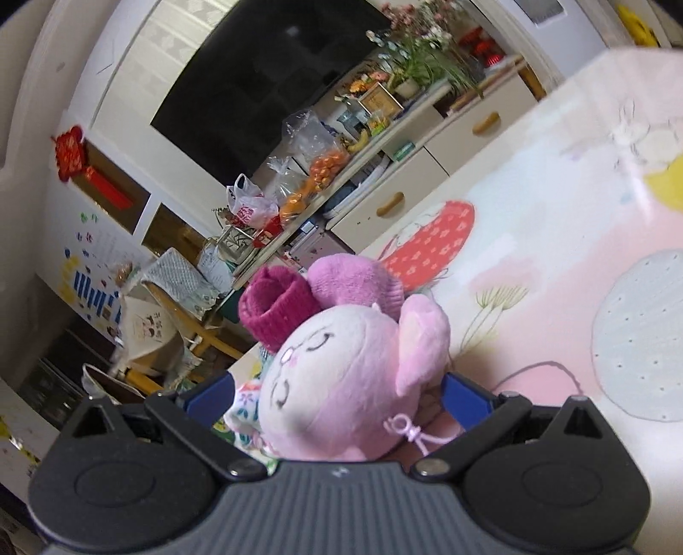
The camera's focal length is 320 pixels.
Where in the image can you see a magenta towel? [278, 312]
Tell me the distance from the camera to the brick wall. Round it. Not found.
is pixel [395, 54] nearer to camera compared to pixel [173, 375] Yes.
Where along the depth axis is pixel [407, 261], counting from the camera? A rough figure will do. About 314 mm.
